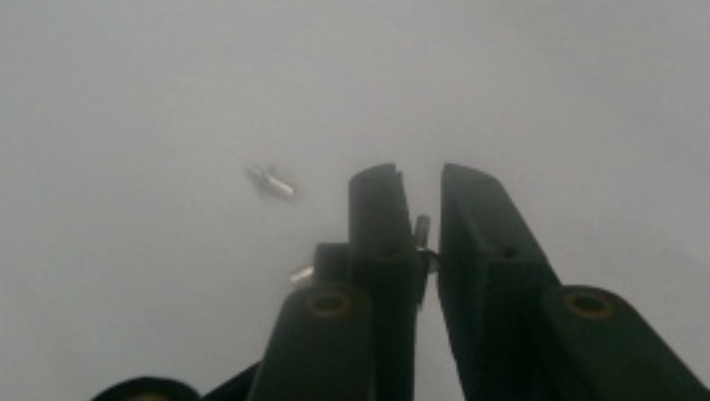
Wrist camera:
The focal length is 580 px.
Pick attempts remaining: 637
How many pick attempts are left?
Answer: 637 pick attempts
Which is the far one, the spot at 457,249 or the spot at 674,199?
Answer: the spot at 674,199
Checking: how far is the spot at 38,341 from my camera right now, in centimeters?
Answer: 17.7 cm
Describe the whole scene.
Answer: A dark two-fingered gripper reaches in from the bottom of the view over a plain, pale grey-white surface. A few small metallic pieces are near it, one lying in the open and others partly hidden around the left finger. The image is somewhat blurry and dim.
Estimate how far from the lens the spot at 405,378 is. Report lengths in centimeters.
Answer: 8.1 cm
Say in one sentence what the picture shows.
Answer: The picture shows a black robot gripper above a plain pale surface with a few small shiny metal pieces around it.
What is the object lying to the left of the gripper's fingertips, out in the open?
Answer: It is a small, shiny, silvery metal piece with a narrow pointed end.
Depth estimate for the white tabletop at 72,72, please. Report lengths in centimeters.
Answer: 20.8 cm
